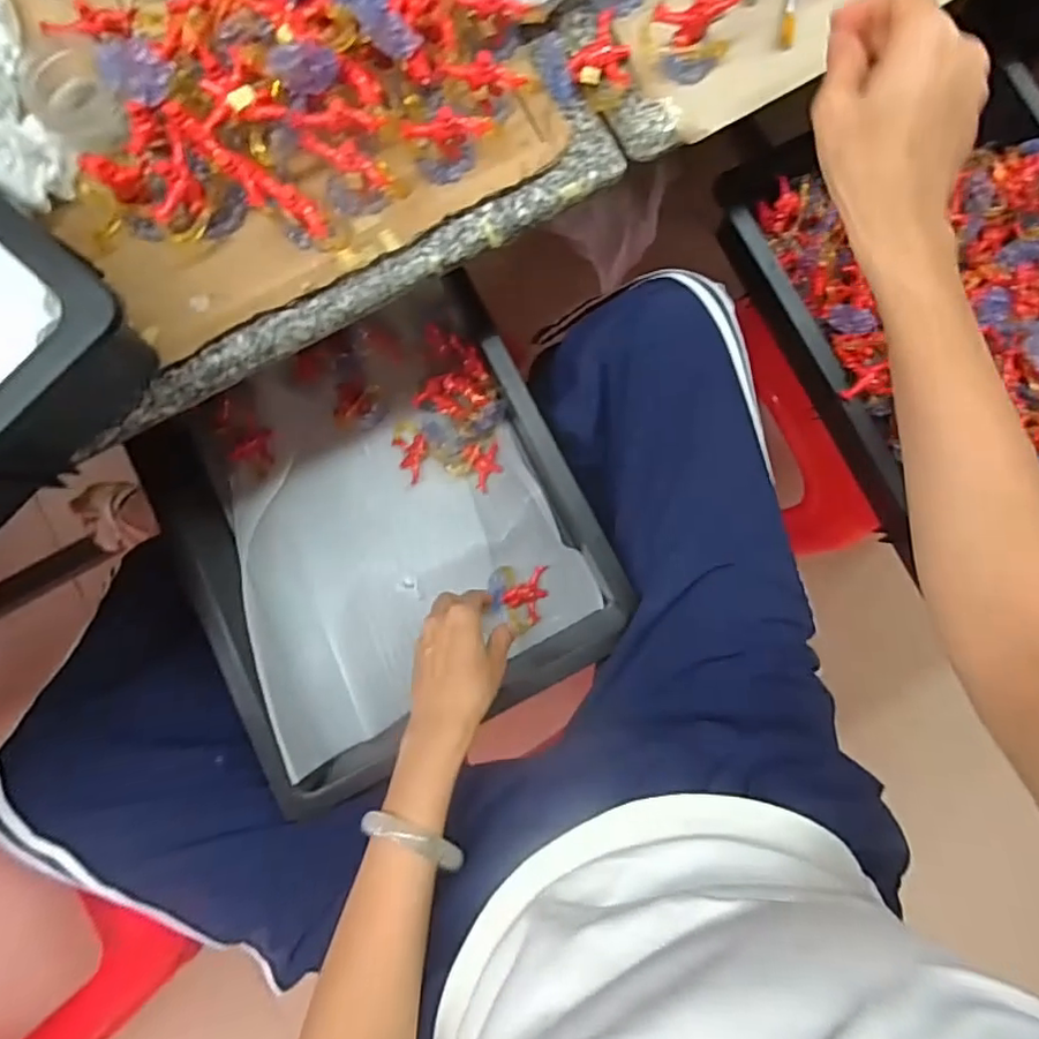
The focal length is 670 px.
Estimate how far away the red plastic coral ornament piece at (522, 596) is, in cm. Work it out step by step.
Edges: (514, 571), (514, 632)
Actual span ≈ 5.6 cm
Apparent span = 632 - 571 = 61 px
Depth = focal length * actual span / apparent span = 670 * 5.6 / 61 = 61.5 cm
